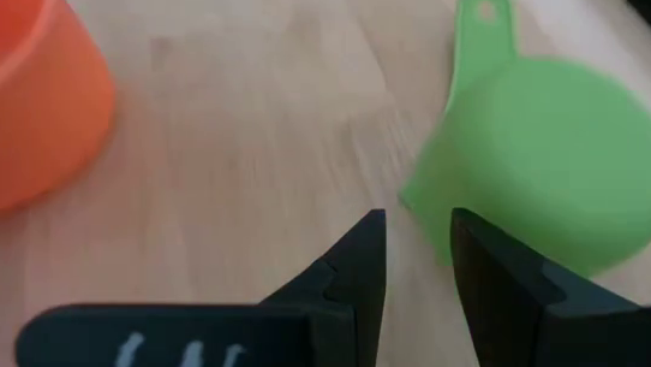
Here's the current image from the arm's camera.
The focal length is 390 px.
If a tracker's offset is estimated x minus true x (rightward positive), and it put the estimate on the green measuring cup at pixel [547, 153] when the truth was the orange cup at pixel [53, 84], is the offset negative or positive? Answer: positive
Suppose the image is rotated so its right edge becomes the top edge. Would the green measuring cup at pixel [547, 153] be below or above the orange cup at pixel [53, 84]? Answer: above
